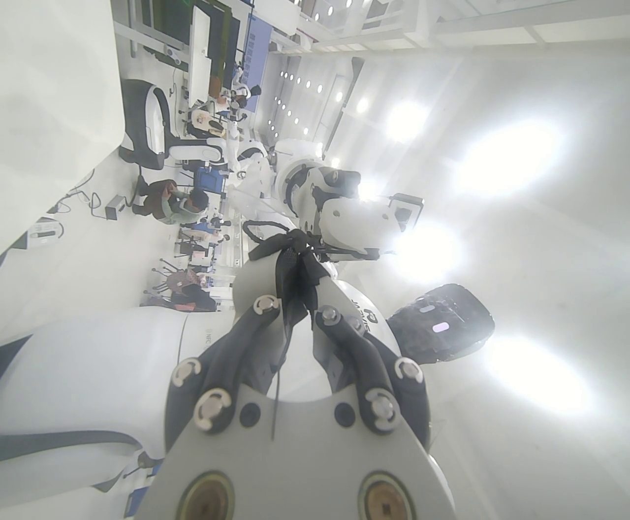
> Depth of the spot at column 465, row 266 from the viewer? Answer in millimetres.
Somewhere near 4740 mm.
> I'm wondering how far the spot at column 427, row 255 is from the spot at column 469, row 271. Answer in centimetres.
88.3 cm
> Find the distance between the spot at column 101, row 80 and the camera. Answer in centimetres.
That's 44.2 cm.
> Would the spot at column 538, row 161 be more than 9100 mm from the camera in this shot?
Nope
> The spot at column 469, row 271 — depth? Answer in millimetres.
Around 4680 mm.
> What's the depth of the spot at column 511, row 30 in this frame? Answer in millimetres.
Roughly 3610 mm.
